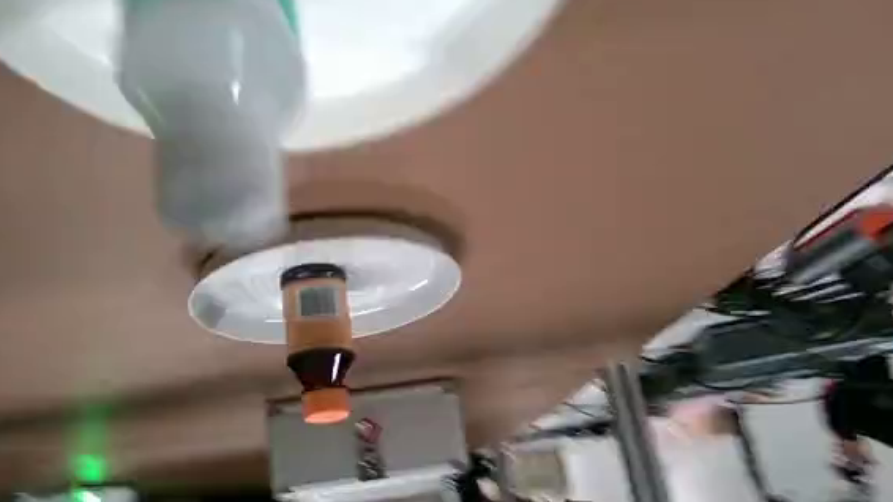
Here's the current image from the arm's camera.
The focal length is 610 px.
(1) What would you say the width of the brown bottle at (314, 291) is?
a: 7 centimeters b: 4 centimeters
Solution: b
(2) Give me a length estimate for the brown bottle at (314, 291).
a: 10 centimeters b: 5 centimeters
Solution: a
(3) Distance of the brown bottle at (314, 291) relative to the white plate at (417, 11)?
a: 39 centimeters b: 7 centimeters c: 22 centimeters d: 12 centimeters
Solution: c
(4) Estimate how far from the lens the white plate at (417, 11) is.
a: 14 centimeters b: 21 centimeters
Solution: b
